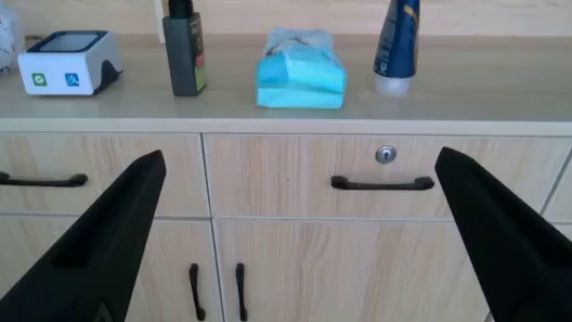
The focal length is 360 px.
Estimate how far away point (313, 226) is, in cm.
45.7
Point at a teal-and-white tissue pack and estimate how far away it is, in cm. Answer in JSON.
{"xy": [301, 73], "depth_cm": 39.6}
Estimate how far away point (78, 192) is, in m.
0.439
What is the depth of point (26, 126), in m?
0.408
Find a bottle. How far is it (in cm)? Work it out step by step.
Location: (183, 22)
Endpoints: (165, 41), (202, 38)
Span in pixels = sqrt((202 - 165)^2 + (41 - 38)^2) = 37 px
Actual span ≈ 4.7 cm
Depth = focal length * actual span / span in pixels = 360 * 4.7 / 37 = 45.7 cm
